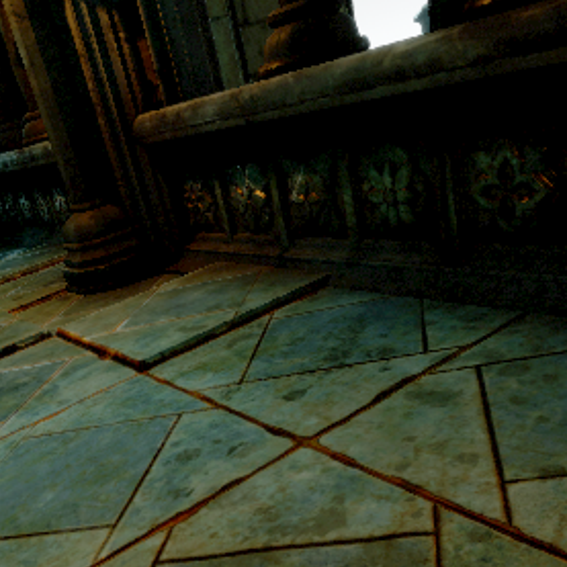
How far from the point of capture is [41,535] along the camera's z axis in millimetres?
1406

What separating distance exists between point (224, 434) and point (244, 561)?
0.55m

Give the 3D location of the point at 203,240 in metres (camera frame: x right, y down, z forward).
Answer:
(-0.45, -0.21, 3.67)

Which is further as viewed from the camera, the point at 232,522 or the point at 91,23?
the point at 91,23

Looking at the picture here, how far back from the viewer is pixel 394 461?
1434 mm

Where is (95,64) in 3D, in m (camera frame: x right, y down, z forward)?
(-0.97, -1.06, 3.55)

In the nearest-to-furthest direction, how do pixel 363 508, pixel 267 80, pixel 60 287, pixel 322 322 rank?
pixel 363 508 → pixel 322 322 → pixel 267 80 → pixel 60 287

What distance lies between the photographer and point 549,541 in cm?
111

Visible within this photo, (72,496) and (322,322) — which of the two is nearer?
(72,496)

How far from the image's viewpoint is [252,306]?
2639 mm

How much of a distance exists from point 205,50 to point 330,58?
1.08m

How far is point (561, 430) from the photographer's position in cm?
143

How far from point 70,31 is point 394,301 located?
2.34 m

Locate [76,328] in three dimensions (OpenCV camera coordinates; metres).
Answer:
(-0.94, 0.21, 2.91)

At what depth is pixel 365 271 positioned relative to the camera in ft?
8.79

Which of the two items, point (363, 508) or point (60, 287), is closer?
point (363, 508)

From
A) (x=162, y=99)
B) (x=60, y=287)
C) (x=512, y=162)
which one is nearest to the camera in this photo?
(x=512, y=162)

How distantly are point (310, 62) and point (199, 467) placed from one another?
166cm

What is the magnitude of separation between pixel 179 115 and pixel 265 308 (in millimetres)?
1125

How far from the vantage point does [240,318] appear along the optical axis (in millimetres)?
2562

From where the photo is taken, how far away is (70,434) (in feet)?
6.28

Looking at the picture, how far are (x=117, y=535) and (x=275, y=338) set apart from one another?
1099 mm

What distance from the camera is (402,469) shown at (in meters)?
1.40
